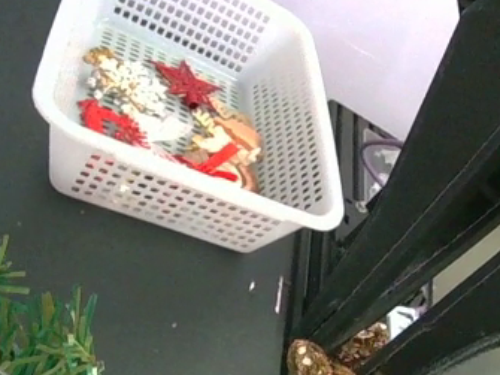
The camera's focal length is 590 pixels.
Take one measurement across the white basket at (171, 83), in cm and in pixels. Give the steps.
Physical span ≈ 26.8 cm
Edge pixels: (47, 42), (331, 137)
Span in the image = √((331 - 47)² + (137 - 42)²) = 299 px
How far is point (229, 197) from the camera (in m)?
0.441
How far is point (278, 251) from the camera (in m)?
0.599
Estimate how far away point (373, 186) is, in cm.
78.3
